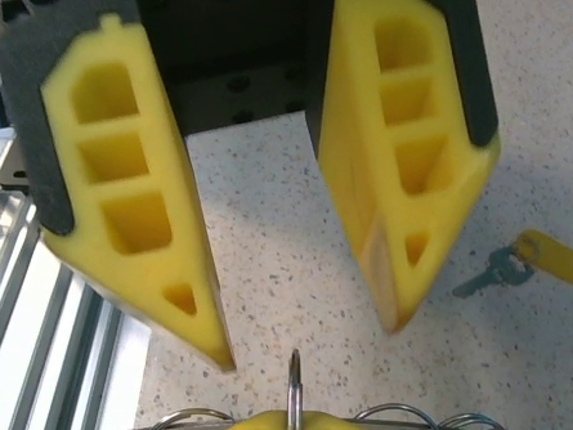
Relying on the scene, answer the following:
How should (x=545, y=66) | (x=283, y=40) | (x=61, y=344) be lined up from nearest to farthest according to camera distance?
(x=283, y=40) → (x=61, y=344) → (x=545, y=66)

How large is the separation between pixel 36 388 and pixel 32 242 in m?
0.098

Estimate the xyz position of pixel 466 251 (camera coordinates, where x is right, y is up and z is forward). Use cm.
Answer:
(11.2, -2.3, 31.3)

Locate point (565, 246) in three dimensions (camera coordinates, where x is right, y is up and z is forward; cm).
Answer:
(17.4, -2.0, 31.0)

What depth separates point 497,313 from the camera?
11.28 inches

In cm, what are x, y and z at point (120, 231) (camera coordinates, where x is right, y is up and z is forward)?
(-3.0, -0.3, 9.3)

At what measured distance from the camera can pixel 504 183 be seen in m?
0.346

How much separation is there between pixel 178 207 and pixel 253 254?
0.227m

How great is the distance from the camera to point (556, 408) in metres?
0.253

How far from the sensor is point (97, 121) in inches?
3.75

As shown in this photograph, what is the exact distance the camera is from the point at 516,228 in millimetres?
323

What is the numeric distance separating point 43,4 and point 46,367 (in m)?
0.233

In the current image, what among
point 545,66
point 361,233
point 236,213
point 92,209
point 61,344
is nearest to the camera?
point 92,209

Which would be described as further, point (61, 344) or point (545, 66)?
point (545, 66)

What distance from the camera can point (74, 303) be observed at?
297mm

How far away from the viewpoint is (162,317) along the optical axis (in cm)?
8.6

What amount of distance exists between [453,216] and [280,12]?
65mm

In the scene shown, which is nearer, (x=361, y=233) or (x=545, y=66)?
(x=361, y=233)

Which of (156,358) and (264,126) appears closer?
(156,358)

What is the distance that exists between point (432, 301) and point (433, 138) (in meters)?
0.215

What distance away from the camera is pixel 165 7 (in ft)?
0.375

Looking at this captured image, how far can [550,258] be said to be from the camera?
1.004ft

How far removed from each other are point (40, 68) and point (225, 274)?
22.4 cm
